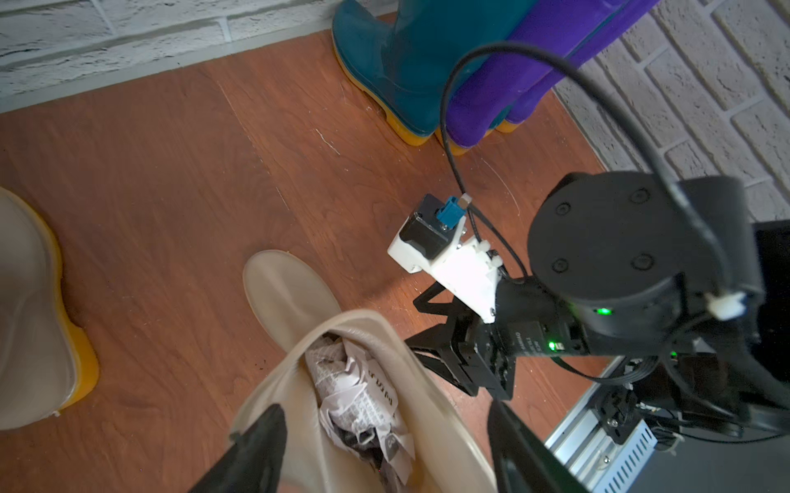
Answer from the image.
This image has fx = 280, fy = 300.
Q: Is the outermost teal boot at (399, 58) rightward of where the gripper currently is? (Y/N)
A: Y.
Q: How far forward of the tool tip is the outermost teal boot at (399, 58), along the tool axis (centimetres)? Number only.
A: 38.5
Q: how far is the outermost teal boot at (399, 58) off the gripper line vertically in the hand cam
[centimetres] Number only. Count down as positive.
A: -14.0
